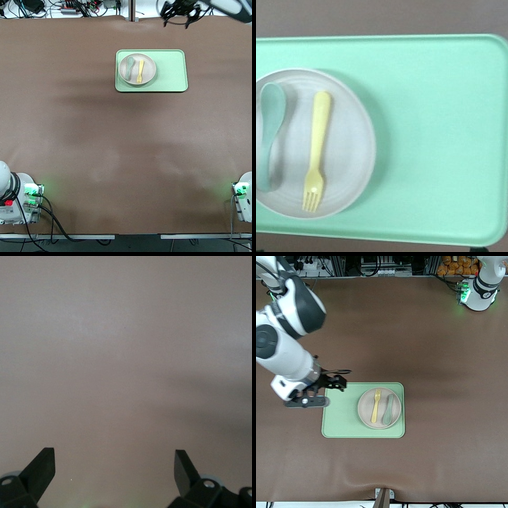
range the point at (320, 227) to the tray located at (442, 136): 8.2 inches
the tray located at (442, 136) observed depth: 17.1 inches
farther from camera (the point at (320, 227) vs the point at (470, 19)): the point at (320, 227)
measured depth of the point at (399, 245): 18.3 inches
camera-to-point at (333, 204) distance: 18.2 inches
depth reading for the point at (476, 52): 16.3 inches
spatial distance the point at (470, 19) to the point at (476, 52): 1.6 inches
